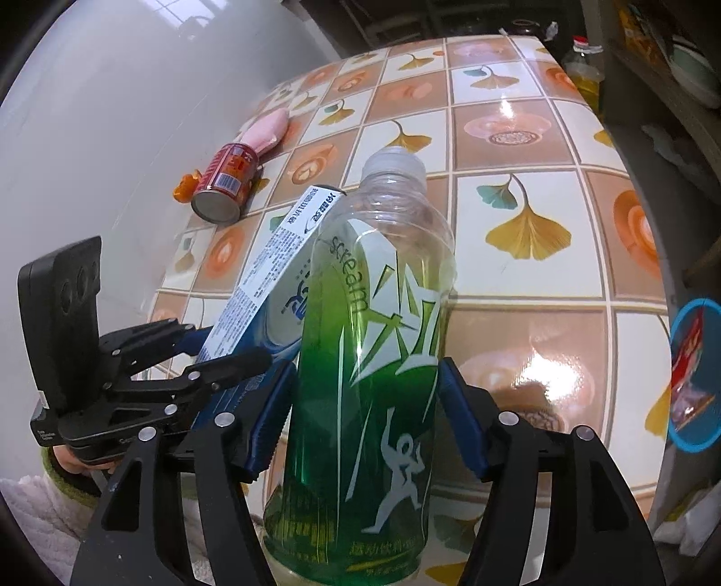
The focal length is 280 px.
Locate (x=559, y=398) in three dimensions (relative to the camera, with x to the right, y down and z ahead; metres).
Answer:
(0.093, 0.049, 0.105)

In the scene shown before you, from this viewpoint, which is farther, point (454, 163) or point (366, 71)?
point (366, 71)

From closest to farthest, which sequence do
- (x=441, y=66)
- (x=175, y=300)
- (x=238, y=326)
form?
(x=238, y=326) < (x=441, y=66) < (x=175, y=300)

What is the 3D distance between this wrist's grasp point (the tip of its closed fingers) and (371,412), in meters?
0.042

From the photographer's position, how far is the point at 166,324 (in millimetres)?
170

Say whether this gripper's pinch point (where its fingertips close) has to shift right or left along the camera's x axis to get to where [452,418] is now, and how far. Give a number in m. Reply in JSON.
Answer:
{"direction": "right", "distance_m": 0.029}

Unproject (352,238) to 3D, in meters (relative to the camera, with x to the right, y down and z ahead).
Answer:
(-0.007, -0.024, 0.108)

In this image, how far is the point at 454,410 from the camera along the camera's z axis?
89mm

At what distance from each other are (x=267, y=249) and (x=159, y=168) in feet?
1.437

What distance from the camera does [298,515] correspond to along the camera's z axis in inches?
2.94

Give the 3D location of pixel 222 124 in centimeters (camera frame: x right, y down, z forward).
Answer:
(-33.8, -40.0, 48.1)

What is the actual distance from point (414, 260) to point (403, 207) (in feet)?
0.095

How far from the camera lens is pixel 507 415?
7.4cm

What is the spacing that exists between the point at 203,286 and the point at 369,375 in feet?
0.908

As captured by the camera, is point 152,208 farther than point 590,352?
Yes

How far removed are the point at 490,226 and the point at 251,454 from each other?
6.59 inches

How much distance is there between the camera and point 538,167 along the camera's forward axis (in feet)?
0.501

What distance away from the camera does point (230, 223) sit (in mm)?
303

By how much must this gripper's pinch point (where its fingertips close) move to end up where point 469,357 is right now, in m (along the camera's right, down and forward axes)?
(0.051, -0.006, 0.006)

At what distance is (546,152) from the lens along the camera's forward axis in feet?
0.502

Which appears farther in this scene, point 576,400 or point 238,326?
point 238,326

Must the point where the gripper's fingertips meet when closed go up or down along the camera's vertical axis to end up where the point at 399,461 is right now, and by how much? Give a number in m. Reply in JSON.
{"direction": "down", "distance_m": 0.020}

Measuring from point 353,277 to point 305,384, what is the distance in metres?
0.044

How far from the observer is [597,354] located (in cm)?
10.2

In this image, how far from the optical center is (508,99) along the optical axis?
0.187 meters

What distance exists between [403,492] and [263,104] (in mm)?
707

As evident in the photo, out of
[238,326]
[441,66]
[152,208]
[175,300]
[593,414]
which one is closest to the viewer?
[593,414]
